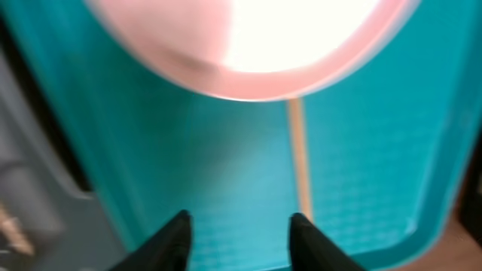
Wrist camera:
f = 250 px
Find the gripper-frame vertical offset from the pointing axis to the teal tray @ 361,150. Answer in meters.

Down by 0.033 m.

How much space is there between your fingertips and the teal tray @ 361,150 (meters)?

About 0.159 m.

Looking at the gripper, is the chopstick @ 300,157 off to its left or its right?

Right.

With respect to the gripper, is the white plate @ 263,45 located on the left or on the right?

Right.

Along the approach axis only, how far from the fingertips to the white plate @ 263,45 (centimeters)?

About 9.5 cm.

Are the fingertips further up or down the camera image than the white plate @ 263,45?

Down.

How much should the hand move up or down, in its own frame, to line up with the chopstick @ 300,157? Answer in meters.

Down by 0.036 m.

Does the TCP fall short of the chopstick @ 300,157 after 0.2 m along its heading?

No.

